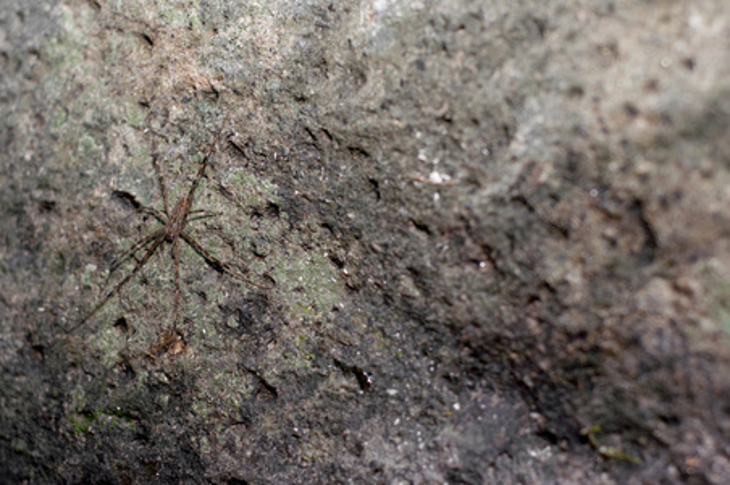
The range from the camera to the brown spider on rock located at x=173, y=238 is 162 millimeters.
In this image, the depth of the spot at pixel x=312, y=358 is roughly 155 millimeters.
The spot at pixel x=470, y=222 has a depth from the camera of 144 millimeters.
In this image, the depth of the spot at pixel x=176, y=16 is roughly 163 millimeters.
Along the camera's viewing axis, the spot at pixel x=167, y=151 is 165 millimeters out.
